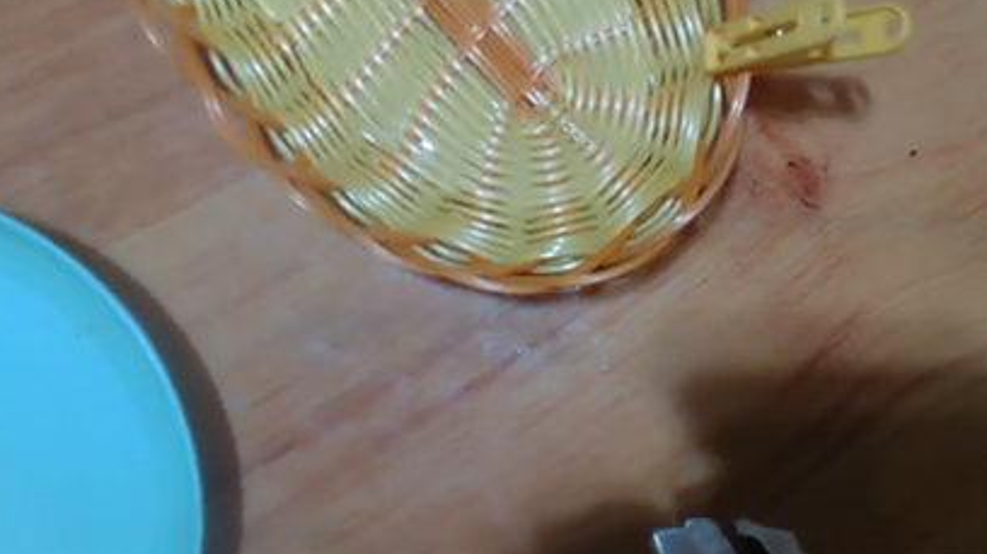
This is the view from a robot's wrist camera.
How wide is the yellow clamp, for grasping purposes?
Looks like 1.6 cm.
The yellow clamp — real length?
Best guess, 5.5 cm.
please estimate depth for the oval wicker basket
Roughly 33.7 cm.
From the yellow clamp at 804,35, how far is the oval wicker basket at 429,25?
approx 12.2 cm
